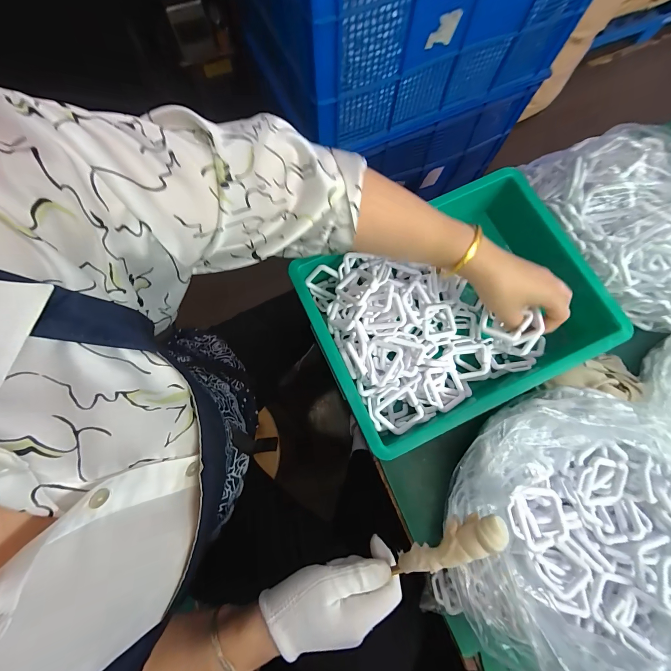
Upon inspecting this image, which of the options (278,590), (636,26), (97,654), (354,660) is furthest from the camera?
(636,26)

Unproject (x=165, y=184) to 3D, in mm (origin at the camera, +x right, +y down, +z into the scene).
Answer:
(-106, -94, 191)

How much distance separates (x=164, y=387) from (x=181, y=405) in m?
0.020

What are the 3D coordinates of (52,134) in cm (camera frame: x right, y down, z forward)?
(-14.0, -9.9, 15.3)

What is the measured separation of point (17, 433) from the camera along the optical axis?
154 millimetres

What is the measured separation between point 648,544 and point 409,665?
701 millimetres

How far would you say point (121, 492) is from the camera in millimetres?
202

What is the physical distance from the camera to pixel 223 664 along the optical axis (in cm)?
26.4

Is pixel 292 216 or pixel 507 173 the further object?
pixel 507 173

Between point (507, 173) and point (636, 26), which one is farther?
point (636, 26)

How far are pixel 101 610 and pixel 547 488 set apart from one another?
367mm

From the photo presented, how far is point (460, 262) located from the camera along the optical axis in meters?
0.312

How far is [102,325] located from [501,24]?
1.083m

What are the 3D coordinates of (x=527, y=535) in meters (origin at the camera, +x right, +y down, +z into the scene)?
(0.180, 0.186, 0.289)

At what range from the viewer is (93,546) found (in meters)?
0.188

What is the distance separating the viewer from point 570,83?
64.06 inches

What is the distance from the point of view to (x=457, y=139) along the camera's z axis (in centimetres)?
105.3

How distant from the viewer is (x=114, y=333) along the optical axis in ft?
0.680

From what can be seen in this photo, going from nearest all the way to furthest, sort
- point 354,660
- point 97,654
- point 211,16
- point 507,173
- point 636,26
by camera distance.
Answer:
point 97,654
point 507,173
point 354,660
point 211,16
point 636,26

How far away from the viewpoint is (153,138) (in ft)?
0.637

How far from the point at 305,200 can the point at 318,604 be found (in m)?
0.346

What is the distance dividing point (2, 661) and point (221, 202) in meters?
0.274
